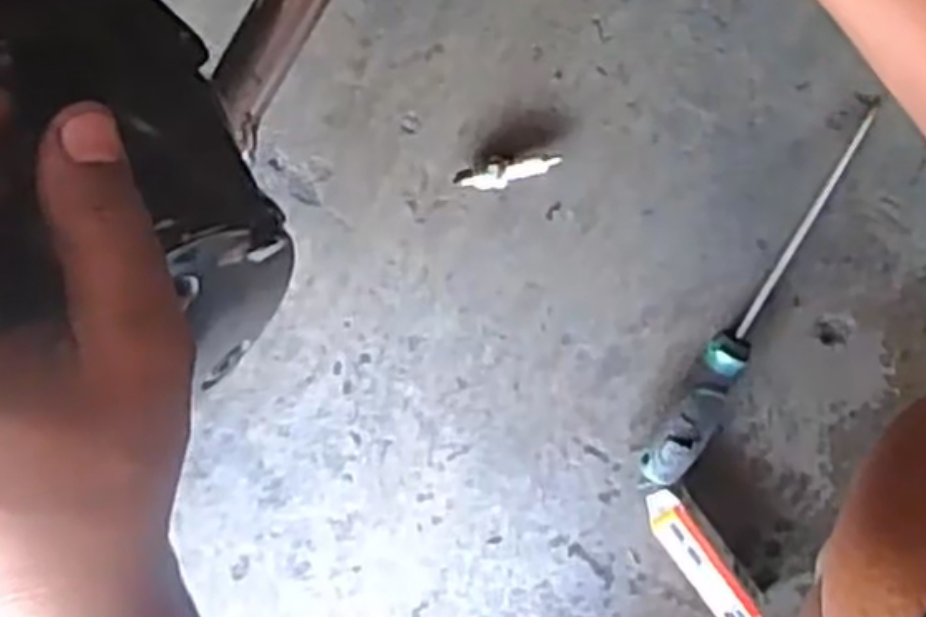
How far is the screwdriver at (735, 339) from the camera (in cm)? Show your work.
Opposite edges: (876, 100), (656, 489)
Real size parallel to the image plane ≈ 24.3 cm
Apparent size = √((876 - 656)² + (489 - 100)²) = 447 px
Focal length ≈ 1080 px
Distance from the camera = focal length × real size / apparent size = 1080 × 24.3 / 447 = 58.7 cm
